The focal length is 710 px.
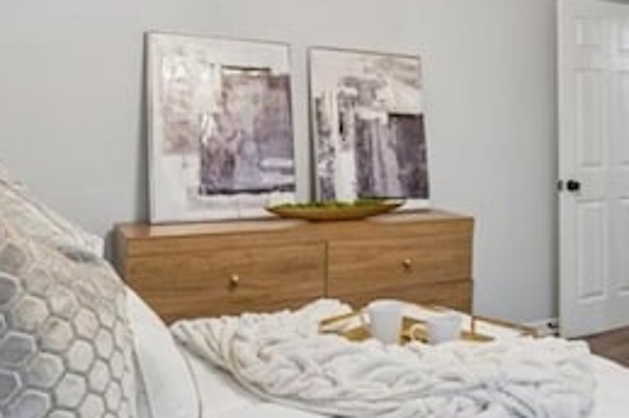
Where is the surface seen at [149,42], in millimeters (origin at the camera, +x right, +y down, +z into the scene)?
(-639, -685, 3076)

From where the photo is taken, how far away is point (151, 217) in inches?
121

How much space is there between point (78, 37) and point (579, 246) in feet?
8.88

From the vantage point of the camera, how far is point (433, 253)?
312cm

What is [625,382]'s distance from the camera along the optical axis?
1.34 metres

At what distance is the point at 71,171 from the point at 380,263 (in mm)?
1250

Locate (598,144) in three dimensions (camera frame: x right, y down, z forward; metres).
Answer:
(1.68, -0.38, 3.92)

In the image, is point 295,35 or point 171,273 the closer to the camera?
point 171,273

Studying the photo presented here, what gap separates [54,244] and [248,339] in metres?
0.63

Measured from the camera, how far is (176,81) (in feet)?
10.2

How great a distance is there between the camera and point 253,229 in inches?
112

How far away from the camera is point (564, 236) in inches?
151

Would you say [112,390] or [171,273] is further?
[171,273]

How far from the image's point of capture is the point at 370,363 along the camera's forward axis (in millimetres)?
1386

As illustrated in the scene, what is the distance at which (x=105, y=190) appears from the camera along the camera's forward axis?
3072mm

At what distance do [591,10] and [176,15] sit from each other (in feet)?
7.60

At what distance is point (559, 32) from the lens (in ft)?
12.4

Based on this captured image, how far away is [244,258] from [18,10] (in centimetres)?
124

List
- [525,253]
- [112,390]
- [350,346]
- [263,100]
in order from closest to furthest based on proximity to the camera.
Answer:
[112,390]
[350,346]
[263,100]
[525,253]

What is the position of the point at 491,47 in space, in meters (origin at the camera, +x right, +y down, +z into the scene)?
(0.99, -0.90, 3.77)

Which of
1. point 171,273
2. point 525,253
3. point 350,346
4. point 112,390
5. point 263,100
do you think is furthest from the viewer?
point 525,253

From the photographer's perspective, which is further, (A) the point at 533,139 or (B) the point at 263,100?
(A) the point at 533,139

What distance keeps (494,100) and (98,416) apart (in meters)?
3.27
